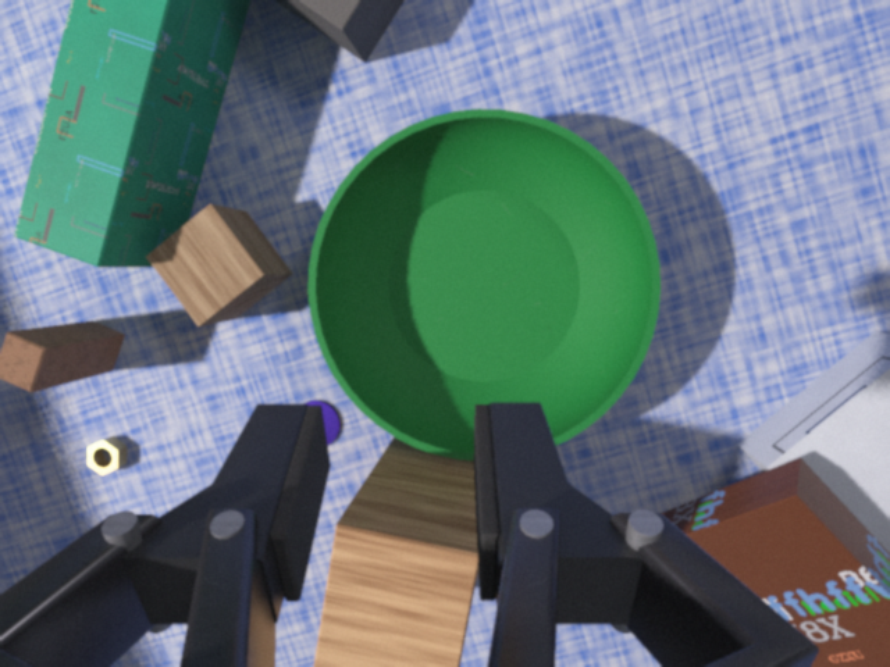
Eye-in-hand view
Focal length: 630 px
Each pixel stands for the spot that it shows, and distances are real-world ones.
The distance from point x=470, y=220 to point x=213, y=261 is 12 centimetres.
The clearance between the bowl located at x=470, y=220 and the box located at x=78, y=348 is 11 centimetres.
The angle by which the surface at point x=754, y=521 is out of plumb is 56 degrees.
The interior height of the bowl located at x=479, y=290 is 4 centimetres.
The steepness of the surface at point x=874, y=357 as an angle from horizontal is 90 degrees.
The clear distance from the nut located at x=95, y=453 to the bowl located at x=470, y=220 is 13 centimetres.
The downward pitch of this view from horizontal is 82 degrees.
